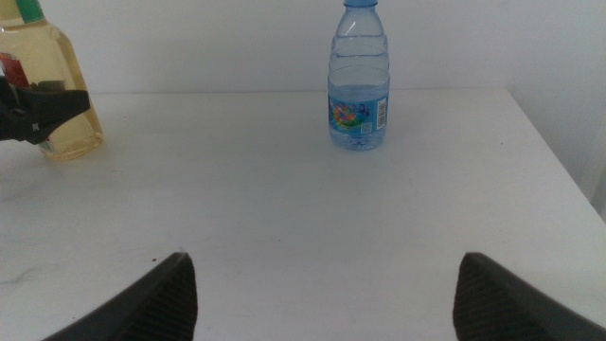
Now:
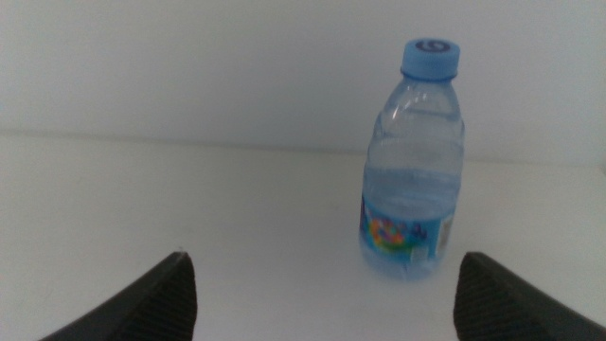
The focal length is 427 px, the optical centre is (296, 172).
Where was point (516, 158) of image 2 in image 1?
[445, 84]
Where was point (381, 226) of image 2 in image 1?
[340, 111]
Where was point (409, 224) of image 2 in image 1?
[357, 105]
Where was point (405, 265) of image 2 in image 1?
[359, 138]
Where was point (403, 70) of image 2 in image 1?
[345, 3]
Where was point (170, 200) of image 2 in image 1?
[192, 124]
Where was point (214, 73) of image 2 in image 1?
[217, 33]
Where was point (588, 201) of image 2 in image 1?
[493, 104]
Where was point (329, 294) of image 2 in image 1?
[309, 161]
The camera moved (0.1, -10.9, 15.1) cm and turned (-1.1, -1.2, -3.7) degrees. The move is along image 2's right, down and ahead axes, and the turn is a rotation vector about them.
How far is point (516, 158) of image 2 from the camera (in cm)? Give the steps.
Match in image 1: (445, 84)
Lens distortion: small
With the camera's turn undone = (445, 84) rotated by (1.1, 1.2, 3.7) degrees = (461, 85)
Disparity in y = 85 - 158 = -73 px
Pixels from centre = 85 - 172 = -87 px
Depth = (focal length * move down - pixels from centre * move ahead) / disparity = (427 * (-10.9) - (-87) * 15.1) / (-73) = (-4654.3 - (-1313.7)) / (-73) = -3340.6 / (-73) = 45.8 cm
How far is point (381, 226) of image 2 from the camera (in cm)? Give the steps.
Match in image 1: (340, 111)
Lens distortion: small
With the camera's turn undone = (340, 111) rotated by (1.1, 1.2, 3.7) degrees = (353, 106)
Disparity in y = 106 - 226 = -120 px
Pixels from centre = 106 - 172 = -66 px
Depth = (focal length * move down - pixels from centre * move ahead) / disparity = (427 * (-10.9) - (-66) * 15.1) / (-120) = (-4654.3 - (-996.6)) / (-120) = -3657.7 / (-120) = 30.5 cm
